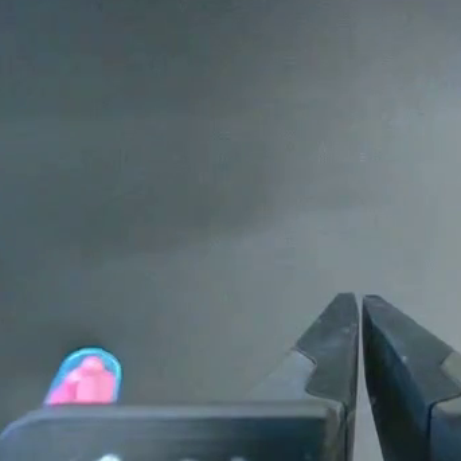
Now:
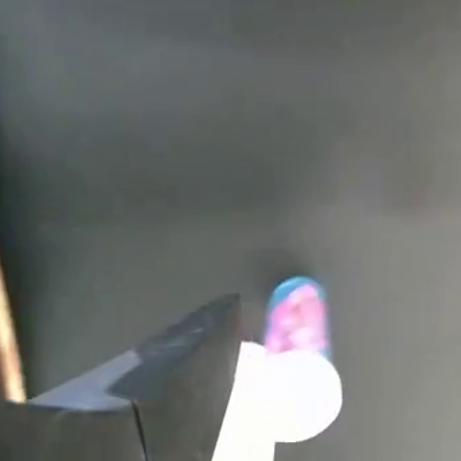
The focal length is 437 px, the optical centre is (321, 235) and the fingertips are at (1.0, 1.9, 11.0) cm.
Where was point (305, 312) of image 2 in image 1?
[83, 388]
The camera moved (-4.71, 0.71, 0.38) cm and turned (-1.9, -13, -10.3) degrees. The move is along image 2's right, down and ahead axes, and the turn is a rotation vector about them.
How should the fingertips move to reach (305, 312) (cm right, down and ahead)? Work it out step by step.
Match in image 1: (83, 388)
Lens distortion: small
Without the rotation = (83, 388) rotated by (1.9, 13, 10.3) degrees = (181, 327)
Parallax in x = 181 - 305 = -124 px
Pixels from centre = 181 - 321 = -140 px
Depth = (focal length * move right - pixels from centre * move ahead) / parallax = (437 * (-4.71) - (-140) * 0.38) / (-124) = (-2058.27 - (-53.2)) / (-124) = -2005.07 / (-124) = 16.2 cm
Right of the camera = (x - centre x) * depth / focal length = (305 - 321) * 16.2 / 437 = -0.6 cm
Down from the camera = (y - centre y) * depth / focal length = (312 - 235) * 16.2 / 437 = 2.9 cm
Offset = (right, down, depth) - fingertips = (-0.6, 2.9, 16.2) - (1.0, 1.9, 11.0) = (-1.6, 1.0, 5.2) cm
Between the fingers? no
